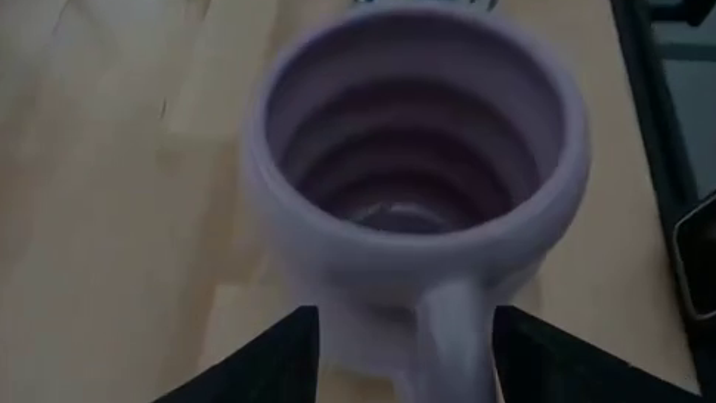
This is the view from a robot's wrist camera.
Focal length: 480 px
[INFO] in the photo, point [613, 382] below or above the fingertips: below
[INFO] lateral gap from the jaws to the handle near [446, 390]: 0.5cm right
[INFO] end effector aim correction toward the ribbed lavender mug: 0.5cm right, then 3.2cm up
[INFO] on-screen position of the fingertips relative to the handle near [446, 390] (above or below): above
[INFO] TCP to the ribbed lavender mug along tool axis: 5.9cm
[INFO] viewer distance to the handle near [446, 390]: 9.2cm
